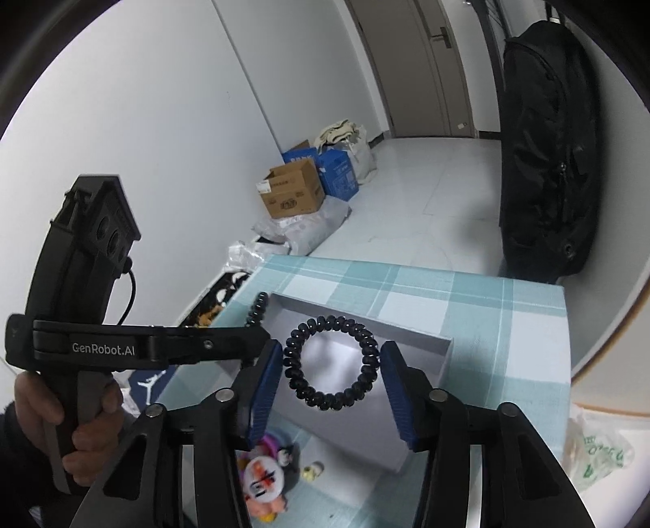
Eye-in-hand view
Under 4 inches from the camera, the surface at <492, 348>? nope
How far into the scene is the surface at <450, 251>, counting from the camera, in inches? 35.0 inches
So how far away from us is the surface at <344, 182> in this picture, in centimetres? 133.4 centimetres
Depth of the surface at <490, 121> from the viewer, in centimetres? 151.2 centimetres
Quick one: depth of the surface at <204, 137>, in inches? 34.8 inches
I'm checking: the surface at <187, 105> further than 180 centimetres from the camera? nope
